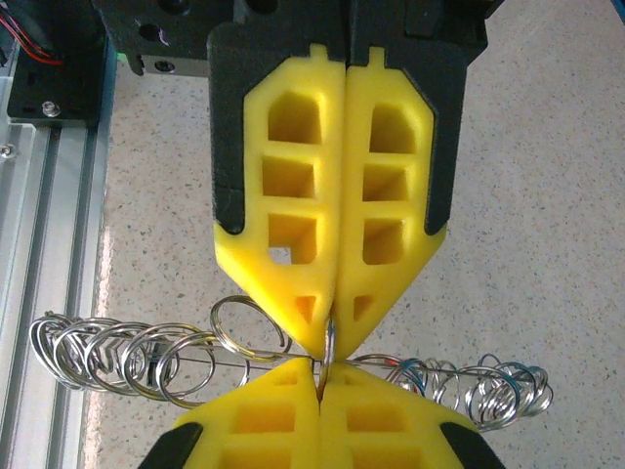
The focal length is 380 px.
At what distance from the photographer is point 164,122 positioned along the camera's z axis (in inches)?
14.18

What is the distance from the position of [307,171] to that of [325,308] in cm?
2.9

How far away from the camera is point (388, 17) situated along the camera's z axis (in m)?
0.076

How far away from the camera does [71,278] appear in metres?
0.292

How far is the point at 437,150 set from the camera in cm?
8.3

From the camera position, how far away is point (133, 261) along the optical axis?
0.306 meters

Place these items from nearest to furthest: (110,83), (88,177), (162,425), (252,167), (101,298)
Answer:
(252,167) → (162,425) → (101,298) → (88,177) → (110,83)

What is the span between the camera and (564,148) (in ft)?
1.481

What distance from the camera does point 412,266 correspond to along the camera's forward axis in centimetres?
8.6

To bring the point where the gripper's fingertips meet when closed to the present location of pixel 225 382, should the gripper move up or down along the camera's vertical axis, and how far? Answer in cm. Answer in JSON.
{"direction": "down", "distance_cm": 7.3}

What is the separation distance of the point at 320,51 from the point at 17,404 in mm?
310

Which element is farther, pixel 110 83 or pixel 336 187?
pixel 110 83

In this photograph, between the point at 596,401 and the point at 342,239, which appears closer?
the point at 342,239

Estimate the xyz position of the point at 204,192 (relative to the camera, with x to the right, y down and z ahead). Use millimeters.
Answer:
(-98, -41, 341)

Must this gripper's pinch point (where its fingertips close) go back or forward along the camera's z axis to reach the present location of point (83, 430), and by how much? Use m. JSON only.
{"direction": "forward", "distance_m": 0.165}

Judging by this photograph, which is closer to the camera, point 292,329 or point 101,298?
point 292,329

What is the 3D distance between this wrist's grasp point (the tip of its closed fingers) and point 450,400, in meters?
0.258

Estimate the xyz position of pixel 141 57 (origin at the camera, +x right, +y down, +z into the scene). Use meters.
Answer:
(-0.045, -0.048, 0.099)

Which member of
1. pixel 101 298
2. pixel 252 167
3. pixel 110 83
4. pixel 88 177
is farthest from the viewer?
pixel 110 83

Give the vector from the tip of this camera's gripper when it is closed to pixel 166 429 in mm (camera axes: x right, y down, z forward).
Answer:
(-105, 100, 174)

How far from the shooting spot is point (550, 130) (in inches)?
18.04

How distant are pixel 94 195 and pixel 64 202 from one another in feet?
0.074

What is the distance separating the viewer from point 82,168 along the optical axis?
0.328 meters

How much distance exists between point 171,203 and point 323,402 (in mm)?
296

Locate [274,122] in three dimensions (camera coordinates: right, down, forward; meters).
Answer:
(-0.008, -0.023, 0.077)

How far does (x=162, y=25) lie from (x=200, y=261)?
0.808 ft

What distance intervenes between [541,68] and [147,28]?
0.561 meters
